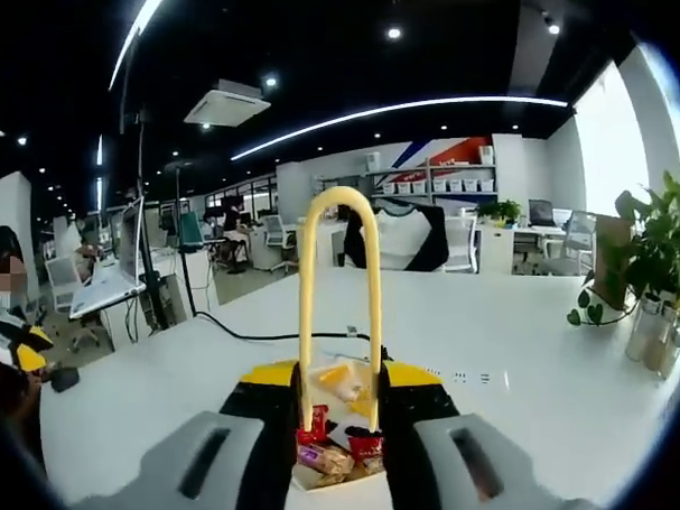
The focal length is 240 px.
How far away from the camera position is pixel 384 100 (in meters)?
3.214

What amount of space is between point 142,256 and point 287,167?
201.48 inches

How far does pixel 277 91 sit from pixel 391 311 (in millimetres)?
3480

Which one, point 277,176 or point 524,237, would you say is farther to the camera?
point 277,176

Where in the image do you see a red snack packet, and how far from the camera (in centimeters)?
(365, 446), 18.0 centimeters

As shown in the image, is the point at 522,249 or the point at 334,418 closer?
the point at 334,418

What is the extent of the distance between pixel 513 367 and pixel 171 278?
223.6cm

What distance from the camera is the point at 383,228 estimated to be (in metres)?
1.050

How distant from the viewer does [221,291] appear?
2.946 meters

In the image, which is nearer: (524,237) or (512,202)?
(512,202)

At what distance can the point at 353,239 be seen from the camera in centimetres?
109.4

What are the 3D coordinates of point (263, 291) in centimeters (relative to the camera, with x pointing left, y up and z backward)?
(26.3, -12.7, -77.9)

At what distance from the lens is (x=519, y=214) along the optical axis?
2.199m

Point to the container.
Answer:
(320, 480)

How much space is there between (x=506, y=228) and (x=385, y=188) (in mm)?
3142

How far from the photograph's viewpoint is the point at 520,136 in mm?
3171

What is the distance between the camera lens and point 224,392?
296 mm

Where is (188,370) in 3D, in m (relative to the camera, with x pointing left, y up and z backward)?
(0.286, -0.218, -0.340)

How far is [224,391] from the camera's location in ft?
0.979
